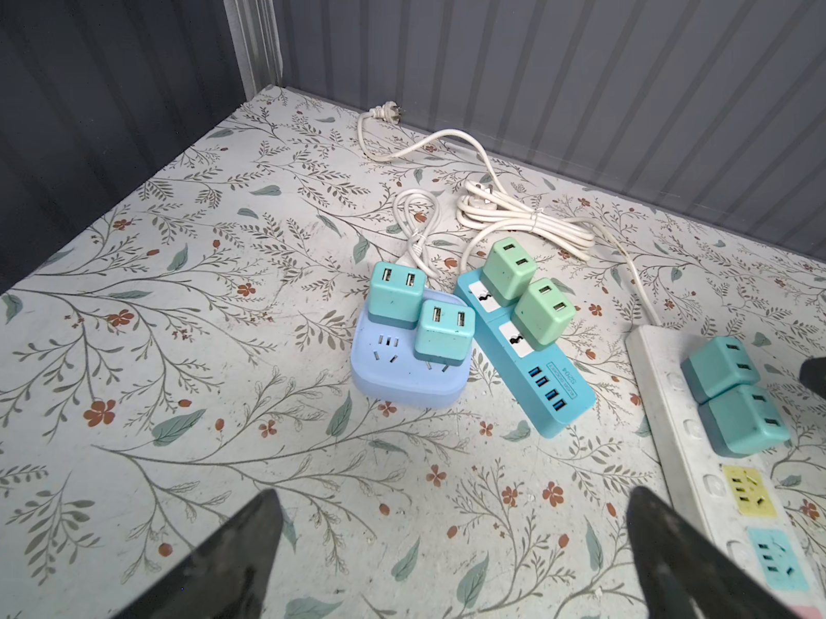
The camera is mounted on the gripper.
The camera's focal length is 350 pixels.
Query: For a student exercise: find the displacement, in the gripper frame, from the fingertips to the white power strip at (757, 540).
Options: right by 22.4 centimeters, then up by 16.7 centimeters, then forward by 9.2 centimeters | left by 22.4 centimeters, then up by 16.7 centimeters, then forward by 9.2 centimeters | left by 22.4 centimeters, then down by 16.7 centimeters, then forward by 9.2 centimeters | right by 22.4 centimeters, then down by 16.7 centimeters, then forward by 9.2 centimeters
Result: right by 22.4 centimeters, then down by 16.7 centimeters, then forward by 9.2 centimeters
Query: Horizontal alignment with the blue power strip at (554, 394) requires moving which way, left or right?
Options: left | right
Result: right
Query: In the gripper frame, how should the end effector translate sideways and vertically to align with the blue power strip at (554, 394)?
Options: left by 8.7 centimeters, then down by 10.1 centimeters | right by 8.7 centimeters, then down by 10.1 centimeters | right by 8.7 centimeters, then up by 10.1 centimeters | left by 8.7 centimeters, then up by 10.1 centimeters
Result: right by 8.7 centimeters, then down by 10.1 centimeters
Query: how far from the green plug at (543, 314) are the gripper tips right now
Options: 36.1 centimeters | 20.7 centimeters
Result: 20.7 centimeters
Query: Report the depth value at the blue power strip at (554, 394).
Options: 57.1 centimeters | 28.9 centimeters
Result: 28.9 centimeters
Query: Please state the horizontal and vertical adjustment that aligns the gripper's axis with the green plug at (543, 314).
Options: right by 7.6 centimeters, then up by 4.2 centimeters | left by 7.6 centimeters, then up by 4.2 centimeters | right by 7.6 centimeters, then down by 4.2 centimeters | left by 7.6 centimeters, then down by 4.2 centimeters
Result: right by 7.6 centimeters, then down by 4.2 centimeters
